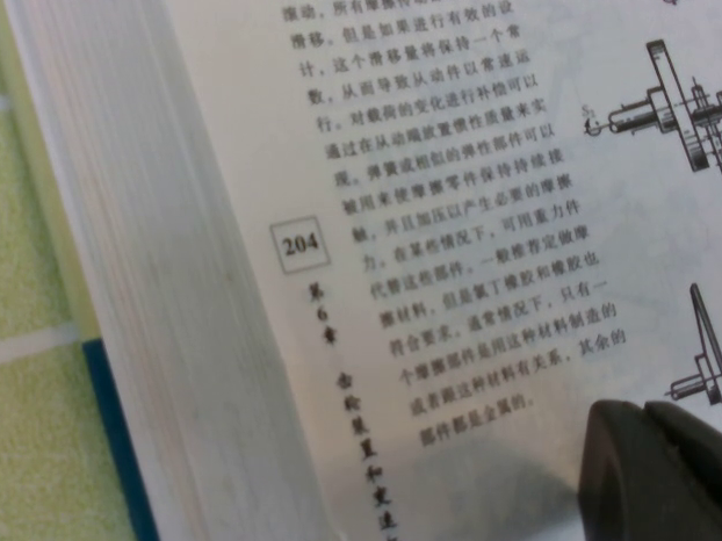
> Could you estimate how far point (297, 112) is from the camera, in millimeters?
119 mm
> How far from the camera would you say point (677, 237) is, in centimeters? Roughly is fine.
13 cm
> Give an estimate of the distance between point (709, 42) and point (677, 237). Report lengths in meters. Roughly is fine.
0.04 m
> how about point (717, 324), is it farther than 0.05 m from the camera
yep
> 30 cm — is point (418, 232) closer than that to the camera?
yep
